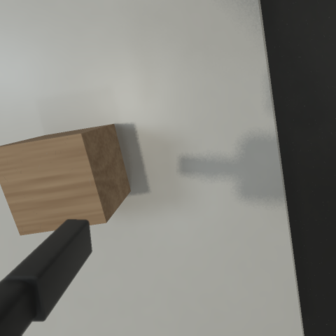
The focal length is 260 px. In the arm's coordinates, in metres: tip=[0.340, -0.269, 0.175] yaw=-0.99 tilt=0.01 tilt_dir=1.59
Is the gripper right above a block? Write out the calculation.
Block: at (62, 178)
Spot straight below the gripper: (211, 165)
Error right in the image ≈ -0.096 m
Error up in the image ≈ 0.005 m (measured in the arm's xy plane; from this camera angle, the point appears below the landing spot)
Image right, in the arm's axes = (cos(yaw), sin(yaw)) = (cos(-0.99), sin(-0.99)) = (0.549, -0.836)
Image up, in the arm's axes = (-sin(yaw), cos(yaw)) = (0.836, 0.549)
Move = error right × image right + error up × image up = -0.096 × (0.549, -0.836) + 0.005 × (0.836, 0.549) = (-0.049, 0.083) m
New position = tip + move = (0.340, -0.269) + (-0.049, 0.083) = (0.291, -0.186) m
Length of the move = √((-0.049)² + 0.083²) = 0.096 m
Lined up (within 0.02 m)? 0.096 ≥ 0.02, so no
